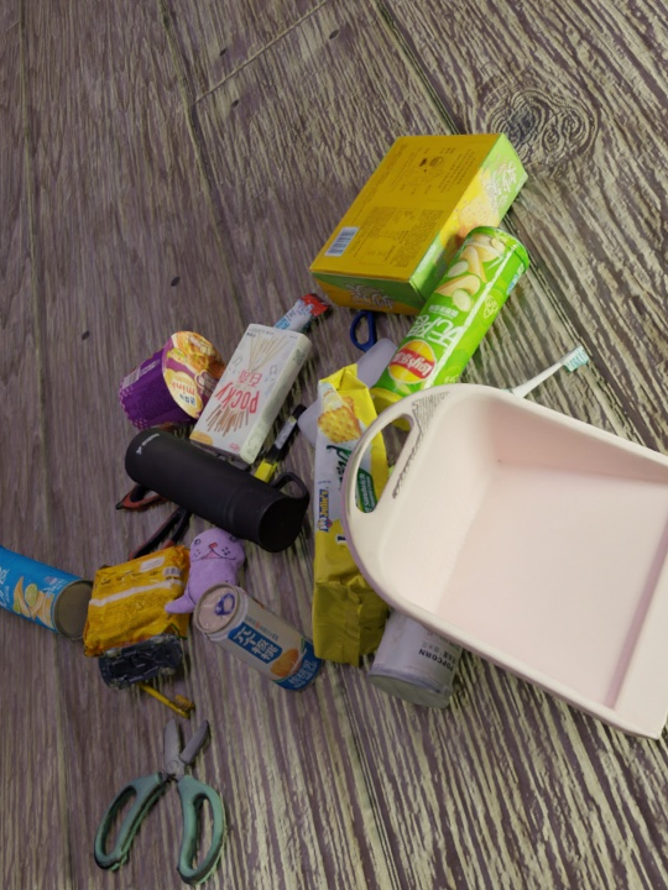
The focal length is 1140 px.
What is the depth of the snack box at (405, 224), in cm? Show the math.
Edges: (485, 133), (358, 309)
Actual size across the view ≈ 23.9 cm
Size in pixels = √((485 − 358)² + (309 − 133)²) = 217 px
Distance from the camera = focal length × actual size ÷ size in pixels = 1140 × 23.9 ÷ 217 = 125.6 cm
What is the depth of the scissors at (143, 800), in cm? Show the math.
Edges: (201, 721), (201, 881)
Actual size across the view ≈ 15.2 cm
Size in pixels = 881 − 721 = 160 px
Distance from the camera = focal length × actual size ÷ size in pixels = 1140 × 15.2 ÷ 160 = 108.3 cm
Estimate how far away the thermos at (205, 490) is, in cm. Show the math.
Edges: (127, 447), (301, 529)
Actual size across the view ≈ 20.7 cm
Size in pixels = √((301 − 127)² + (529 − 447)²) = 192 px
Distance from the camera = focal length × actual size ÷ size in pixels = 1140 × 20.7 ÷ 192 = 122.9 cm
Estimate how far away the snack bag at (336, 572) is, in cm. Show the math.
Edges: (350, 364), (350, 664)
Actual size across the view ≈ 27.4 cm
Size in pixels = 664 − 364 = 300 px
Distance from the camera = focal length × actual size ÷ size in pixels = 1140 × 27.4 ÷ 300 = 104.1 cm
